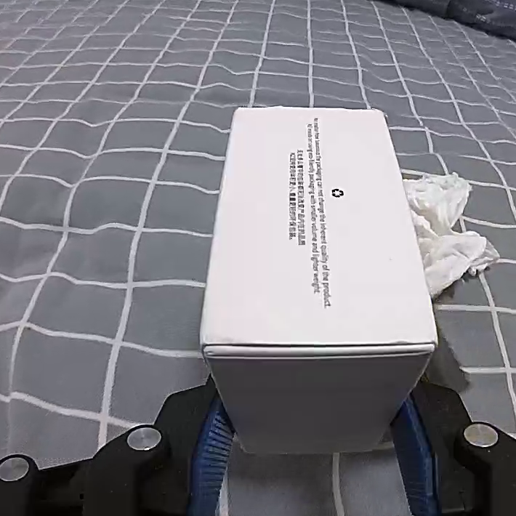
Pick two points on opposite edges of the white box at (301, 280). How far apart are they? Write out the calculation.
Actual size: about 3.9 cm
Edges: (207, 280), (424, 280)
Size in the image = 424 - 207 = 217 px
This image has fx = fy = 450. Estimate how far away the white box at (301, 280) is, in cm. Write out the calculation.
Depth = focal length * actual size / size in the image = 450 * 3.9 / 217 = 8.1 cm
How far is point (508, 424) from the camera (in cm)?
19.4
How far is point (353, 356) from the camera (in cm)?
7.2
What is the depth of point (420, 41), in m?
0.543
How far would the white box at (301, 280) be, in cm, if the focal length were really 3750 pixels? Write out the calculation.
Depth = focal length * actual size / size in the image = 3750 * 3.9 / 217 = 67.4 cm
